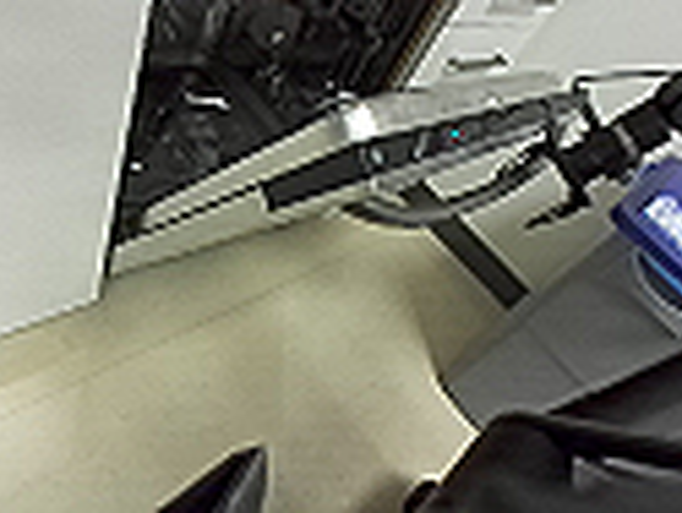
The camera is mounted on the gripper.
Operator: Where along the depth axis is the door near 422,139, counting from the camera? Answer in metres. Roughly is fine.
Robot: around 0.55 m
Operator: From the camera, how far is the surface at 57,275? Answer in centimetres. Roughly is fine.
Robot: around 79 cm
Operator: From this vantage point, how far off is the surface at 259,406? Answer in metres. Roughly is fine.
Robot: around 1.06 m
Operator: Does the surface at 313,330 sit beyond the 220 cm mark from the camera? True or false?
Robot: false
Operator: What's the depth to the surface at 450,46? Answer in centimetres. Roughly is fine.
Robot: around 107 cm
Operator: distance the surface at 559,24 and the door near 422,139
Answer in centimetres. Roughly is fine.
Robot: around 100 cm
